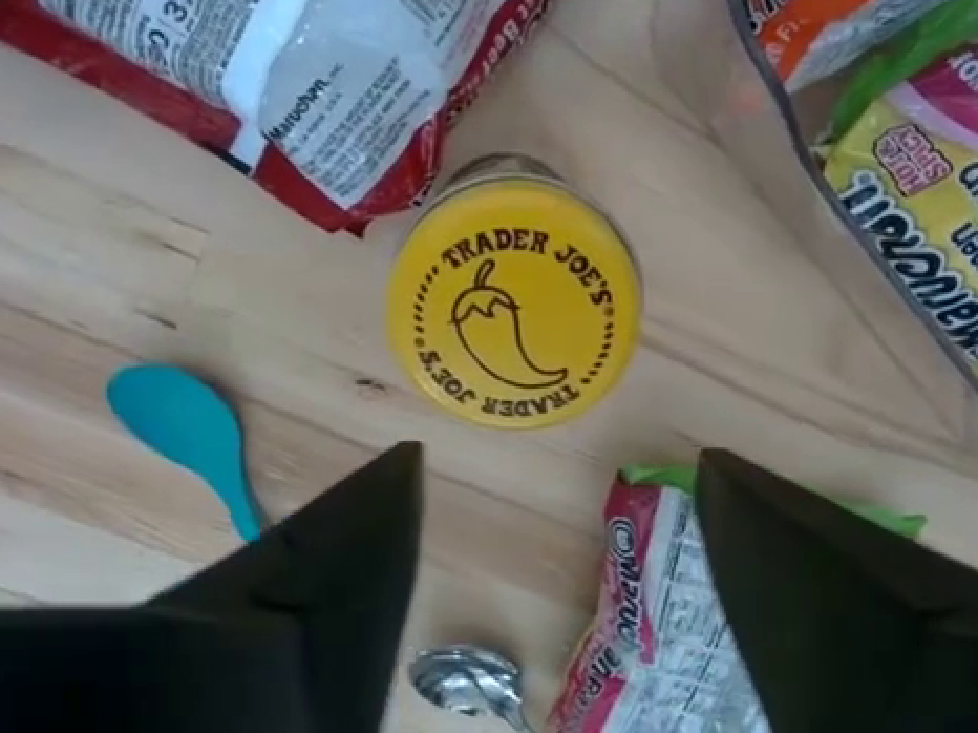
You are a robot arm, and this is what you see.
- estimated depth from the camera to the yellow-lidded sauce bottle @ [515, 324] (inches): 5
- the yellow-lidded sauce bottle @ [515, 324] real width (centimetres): 5
